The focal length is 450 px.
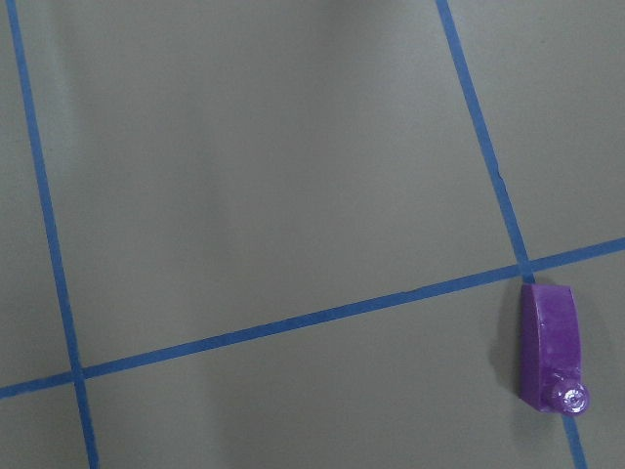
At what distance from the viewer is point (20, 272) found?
0.421 meters

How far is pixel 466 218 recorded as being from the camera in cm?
39.1

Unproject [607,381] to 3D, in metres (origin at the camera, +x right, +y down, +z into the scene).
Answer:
(0.240, 0.118, 0.369)

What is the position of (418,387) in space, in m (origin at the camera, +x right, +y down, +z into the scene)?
(0.089, 0.126, 0.382)

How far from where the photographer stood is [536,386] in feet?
1.127

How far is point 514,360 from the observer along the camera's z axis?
0.377m

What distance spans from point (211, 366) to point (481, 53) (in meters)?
0.366

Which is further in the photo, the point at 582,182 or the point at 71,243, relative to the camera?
the point at 71,243

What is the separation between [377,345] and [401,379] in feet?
0.113

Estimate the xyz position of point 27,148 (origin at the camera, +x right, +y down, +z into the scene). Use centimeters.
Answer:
(-27.2, -8.5, 43.1)

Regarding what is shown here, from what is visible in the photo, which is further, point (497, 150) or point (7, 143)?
point (7, 143)

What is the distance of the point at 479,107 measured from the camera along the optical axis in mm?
399

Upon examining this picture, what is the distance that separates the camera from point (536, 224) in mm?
385

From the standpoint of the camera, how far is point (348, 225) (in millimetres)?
399

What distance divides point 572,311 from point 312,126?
0.262 meters

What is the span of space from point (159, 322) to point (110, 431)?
10.4cm

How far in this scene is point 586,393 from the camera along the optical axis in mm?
323

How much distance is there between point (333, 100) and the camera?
16.16 inches

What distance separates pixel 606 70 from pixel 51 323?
1.780ft

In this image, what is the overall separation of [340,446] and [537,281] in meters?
0.215

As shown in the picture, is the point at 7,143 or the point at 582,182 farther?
the point at 7,143
